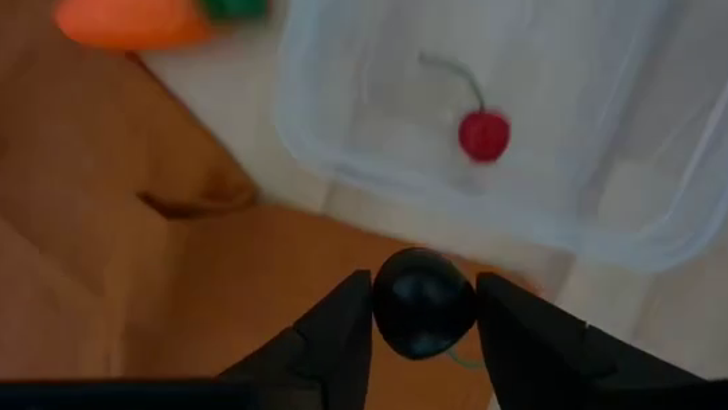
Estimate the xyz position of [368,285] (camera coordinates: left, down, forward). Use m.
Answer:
(-0.001, 0.018, 0.096)

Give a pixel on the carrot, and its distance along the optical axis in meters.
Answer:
[141,7], 0.182 meters

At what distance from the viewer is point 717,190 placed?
0.22 metres

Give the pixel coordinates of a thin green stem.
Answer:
(460, 362)

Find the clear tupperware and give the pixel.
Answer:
(625, 176)

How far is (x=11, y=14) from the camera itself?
8.45 inches

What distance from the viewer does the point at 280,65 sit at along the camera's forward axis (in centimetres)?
21.8

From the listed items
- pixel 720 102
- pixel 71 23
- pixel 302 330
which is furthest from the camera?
pixel 720 102

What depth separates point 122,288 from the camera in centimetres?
20.5

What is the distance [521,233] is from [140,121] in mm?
203

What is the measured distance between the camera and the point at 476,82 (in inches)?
8.45

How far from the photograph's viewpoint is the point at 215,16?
18.8cm

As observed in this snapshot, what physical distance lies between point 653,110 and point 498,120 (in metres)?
0.09

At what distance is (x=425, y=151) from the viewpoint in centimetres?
22.2

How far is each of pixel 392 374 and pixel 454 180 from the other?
0.11 meters

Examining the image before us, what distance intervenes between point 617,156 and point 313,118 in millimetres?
157

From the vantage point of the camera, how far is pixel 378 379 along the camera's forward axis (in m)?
0.24

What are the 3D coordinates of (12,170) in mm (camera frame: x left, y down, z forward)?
(178, -17, 228)

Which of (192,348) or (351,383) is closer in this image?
(351,383)

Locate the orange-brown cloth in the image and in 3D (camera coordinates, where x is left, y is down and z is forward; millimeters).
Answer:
(155,284), at (97, 37, 204)

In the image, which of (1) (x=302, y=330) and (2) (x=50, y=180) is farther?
(2) (x=50, y=180)
